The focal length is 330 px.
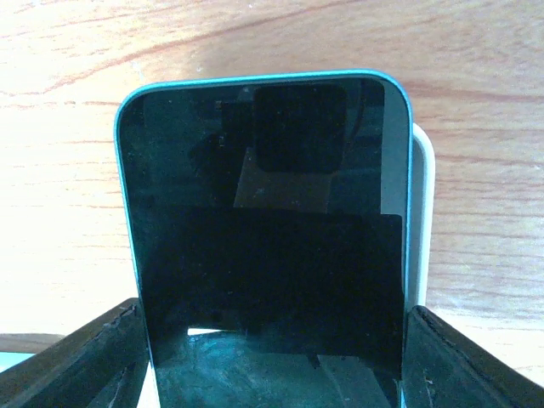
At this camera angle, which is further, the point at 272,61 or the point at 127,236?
the point at 127,236

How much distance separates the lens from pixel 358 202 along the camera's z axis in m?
0.079

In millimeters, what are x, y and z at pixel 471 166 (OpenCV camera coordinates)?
(58, -11, 96)

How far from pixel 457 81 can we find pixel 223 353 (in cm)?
9.9

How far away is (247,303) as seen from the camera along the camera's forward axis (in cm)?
8.6

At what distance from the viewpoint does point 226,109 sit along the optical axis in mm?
77

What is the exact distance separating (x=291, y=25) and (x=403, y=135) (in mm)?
48

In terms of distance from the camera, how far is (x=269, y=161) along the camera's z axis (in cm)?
7.9

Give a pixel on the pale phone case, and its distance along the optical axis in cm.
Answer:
[421, 213], 10.0 cm

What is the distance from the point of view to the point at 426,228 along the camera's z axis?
0.330ft

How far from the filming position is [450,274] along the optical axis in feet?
0.338

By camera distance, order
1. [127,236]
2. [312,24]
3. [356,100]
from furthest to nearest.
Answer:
[127,236]
[312,24]
[356,100]

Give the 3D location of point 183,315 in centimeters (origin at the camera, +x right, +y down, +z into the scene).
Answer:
(-2.3, 3.0, 8.7)

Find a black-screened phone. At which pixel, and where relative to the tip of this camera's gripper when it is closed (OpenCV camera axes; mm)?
[272, 213], offset (-1, -30, -14)

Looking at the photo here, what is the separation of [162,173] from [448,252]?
0.086 metres

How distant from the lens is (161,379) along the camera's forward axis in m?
0.092

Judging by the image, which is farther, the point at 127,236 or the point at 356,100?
the point at 127,236

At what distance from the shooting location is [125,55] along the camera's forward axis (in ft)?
0.350

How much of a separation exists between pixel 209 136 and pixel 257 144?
0.011 metres
